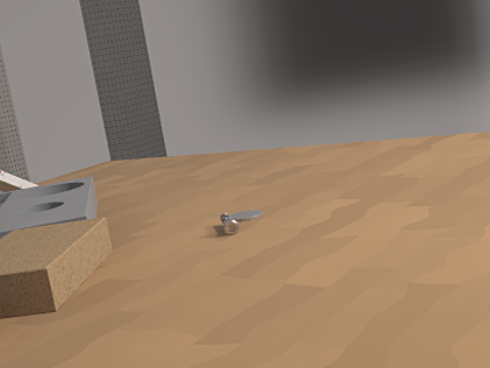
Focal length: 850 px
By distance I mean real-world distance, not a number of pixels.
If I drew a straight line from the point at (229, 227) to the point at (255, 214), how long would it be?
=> 4.2 centimetres.
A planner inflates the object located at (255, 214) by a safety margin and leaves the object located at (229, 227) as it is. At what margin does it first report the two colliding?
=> 0.5 centimetres.
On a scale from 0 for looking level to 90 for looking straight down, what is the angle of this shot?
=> 10 degrees.
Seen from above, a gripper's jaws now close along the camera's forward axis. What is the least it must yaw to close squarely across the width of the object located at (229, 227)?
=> 81 degrees.
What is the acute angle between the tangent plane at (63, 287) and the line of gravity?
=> 0 degrees.
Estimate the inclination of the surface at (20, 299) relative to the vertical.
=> 0 degrees.
